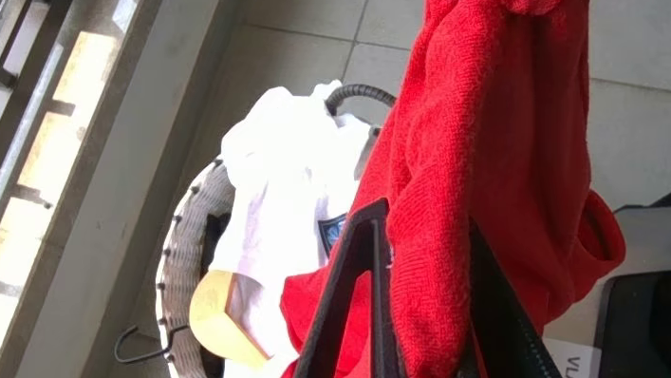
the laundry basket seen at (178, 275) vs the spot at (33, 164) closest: The laundry basket seen at (178, 275)
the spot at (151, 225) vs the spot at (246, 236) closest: The spot at (246, 236)
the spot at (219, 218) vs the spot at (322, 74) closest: The spot at (219, 218)
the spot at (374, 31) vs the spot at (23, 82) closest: The spot at (23, 82)
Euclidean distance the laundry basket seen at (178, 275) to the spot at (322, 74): 54 centimetres
